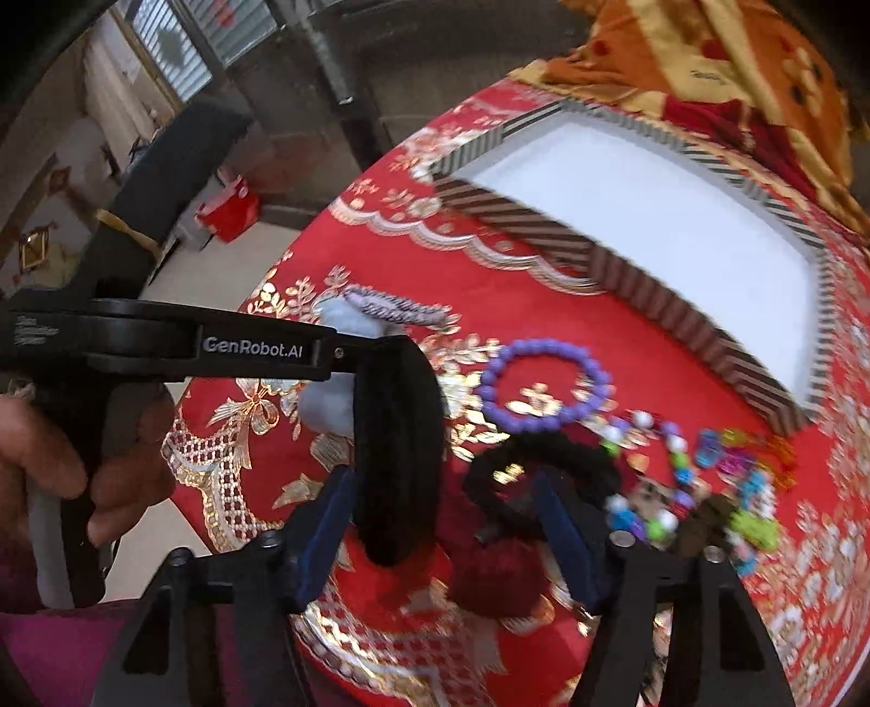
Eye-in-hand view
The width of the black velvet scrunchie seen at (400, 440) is 4 centimeters.
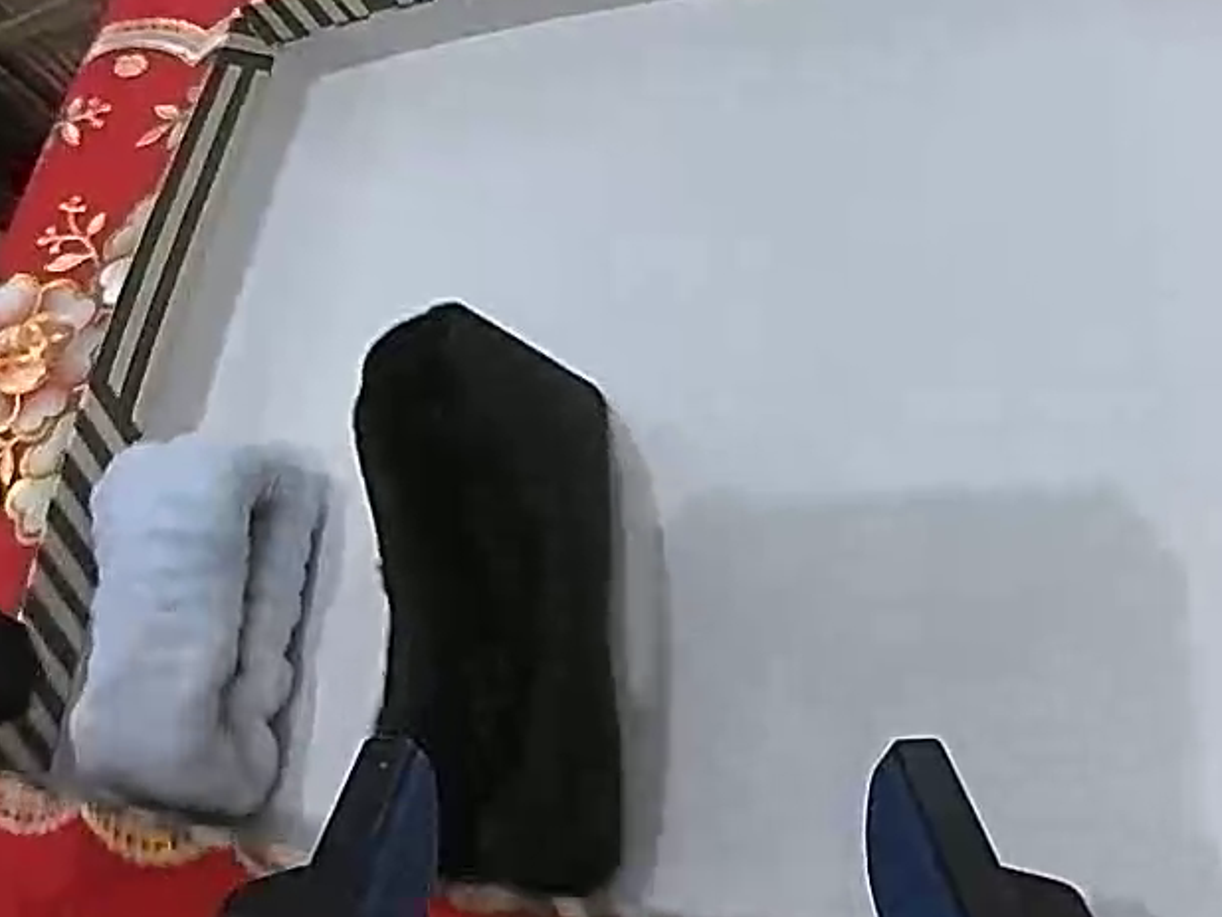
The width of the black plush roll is 4 centimeters.
